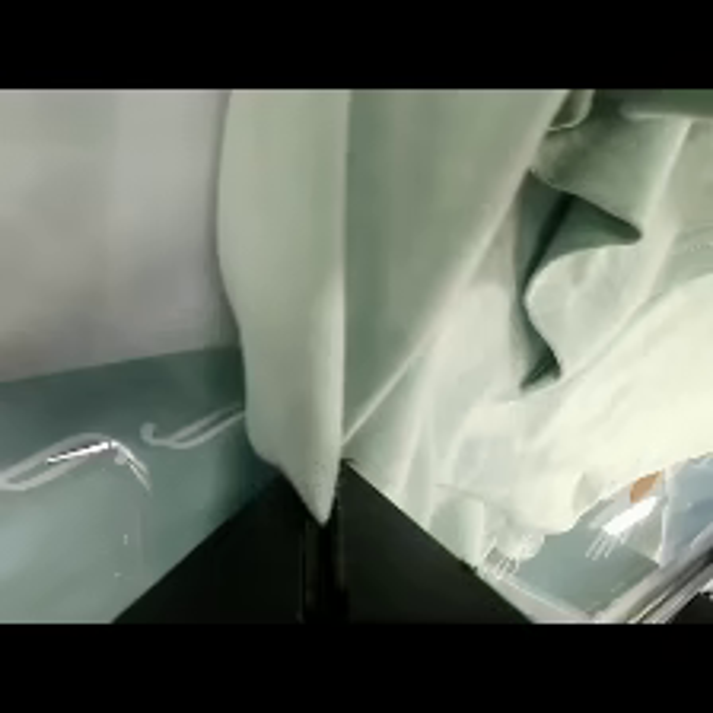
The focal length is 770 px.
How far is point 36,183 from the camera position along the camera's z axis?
11.5 centimetres

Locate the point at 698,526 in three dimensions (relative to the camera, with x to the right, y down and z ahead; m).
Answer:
(0.272, 0.117, 0.568)

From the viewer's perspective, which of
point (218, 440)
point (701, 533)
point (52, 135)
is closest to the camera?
point (52, 135)

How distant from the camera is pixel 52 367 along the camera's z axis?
0.431 feet

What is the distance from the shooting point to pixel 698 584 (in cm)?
65.4

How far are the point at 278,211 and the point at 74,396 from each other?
0.161ft

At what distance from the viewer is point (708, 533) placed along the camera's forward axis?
60.5 centimetres

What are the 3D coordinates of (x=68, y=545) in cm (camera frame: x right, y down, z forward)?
(-5.3, 3.5, 15.2)

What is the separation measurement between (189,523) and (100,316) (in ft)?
0.20

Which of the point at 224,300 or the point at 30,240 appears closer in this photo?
the point at 30,240

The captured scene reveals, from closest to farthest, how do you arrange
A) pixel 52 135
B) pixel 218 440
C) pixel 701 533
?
pixel 52 135 < pixel 218 440 < pixel 701 533

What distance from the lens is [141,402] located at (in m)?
0.15

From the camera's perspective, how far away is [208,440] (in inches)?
6.49

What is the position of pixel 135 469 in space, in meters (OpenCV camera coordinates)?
(-0.040, 0.020, 0.155)

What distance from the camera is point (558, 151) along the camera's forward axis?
0.18 meters

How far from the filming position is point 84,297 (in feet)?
0.42

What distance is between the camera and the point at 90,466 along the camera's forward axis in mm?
147

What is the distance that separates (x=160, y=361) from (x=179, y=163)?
0.04 meters

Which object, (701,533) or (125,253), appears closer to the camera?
(125,253)

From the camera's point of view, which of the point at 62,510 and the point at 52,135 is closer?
the point at 52,135

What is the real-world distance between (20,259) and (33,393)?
0.081ft

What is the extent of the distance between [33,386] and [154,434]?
0.097ft
